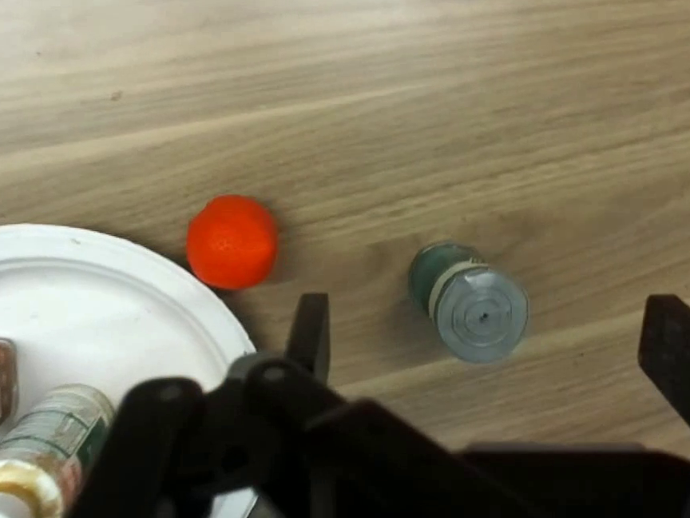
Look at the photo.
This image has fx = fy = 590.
Operator: If something were placed exactly halfway between the orange plushie at (234, 233) and the green-labelled can at (468, 296), would it appear to the left of the orange plushie at (234, 233)?
Robot: no
Operator: If you subtract the horizontal image position of the green-labelled can at (468, 296) from that of the orange plushie at (234, 233), measured from the left edge, is the result positive?
Robot: no
Operator: If air were blown at the white plate at (113, 320) from the photo's middle outward, which way would the white plate at (113, 320) be pushed, right or left?
Robot: left
Operator: With the least rotation, the arm should get the white plate at (113, 320) off the edge of the image. Should the camera yaw left or right?
Robot: right
